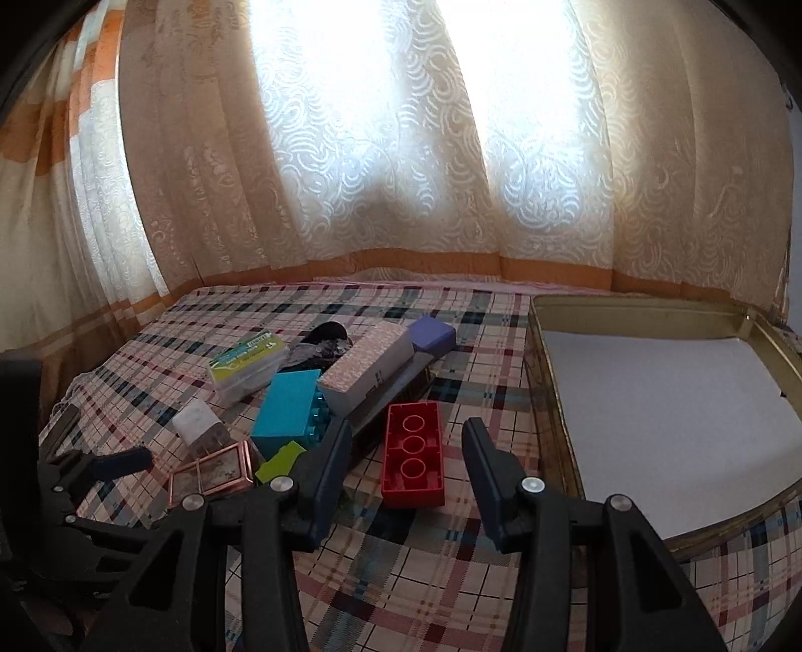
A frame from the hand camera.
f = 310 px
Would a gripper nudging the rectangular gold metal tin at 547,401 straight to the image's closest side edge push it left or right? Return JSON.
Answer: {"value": "right"}
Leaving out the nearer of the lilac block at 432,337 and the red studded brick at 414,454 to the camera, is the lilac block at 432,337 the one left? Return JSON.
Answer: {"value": "yes"}
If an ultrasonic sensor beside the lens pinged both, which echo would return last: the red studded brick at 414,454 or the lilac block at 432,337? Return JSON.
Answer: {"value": "the lilac block"}
